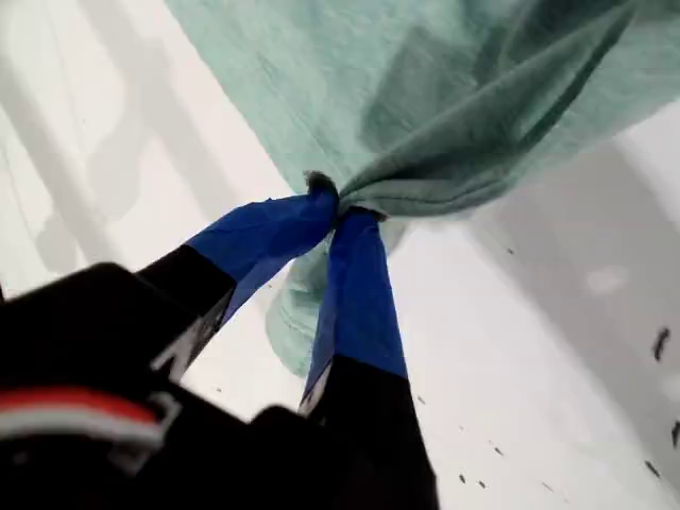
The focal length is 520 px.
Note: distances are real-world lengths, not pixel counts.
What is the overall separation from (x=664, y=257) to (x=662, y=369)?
0.140ft

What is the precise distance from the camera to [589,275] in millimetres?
180

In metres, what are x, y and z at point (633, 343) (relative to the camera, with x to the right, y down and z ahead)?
(0.102, 0.031, 0.181)

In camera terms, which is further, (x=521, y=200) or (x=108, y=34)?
(x=108, y=34)

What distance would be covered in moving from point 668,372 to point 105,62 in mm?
310

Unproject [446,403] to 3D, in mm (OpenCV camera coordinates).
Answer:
(51, 69, 243)

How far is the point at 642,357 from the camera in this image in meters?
0.182

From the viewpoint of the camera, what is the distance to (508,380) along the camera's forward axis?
21.9 cm

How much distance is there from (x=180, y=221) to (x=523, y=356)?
213 millimetres

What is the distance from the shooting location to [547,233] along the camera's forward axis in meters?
0.182

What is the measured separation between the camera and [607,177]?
0.535 ft

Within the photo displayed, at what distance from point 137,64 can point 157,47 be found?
0.076 ft

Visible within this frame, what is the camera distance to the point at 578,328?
19.1 centimetres

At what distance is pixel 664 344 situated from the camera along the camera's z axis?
0.175 meters

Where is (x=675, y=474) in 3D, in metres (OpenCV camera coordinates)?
(0.123, 0.080, 0.191)

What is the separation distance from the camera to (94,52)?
0.303 meters

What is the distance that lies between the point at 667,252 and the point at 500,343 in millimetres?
72

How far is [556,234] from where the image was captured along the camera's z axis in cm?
18.0

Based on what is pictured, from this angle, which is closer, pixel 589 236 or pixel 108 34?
pixel 589 236

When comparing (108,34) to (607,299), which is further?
(108,34)

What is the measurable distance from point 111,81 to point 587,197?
0.864 ft
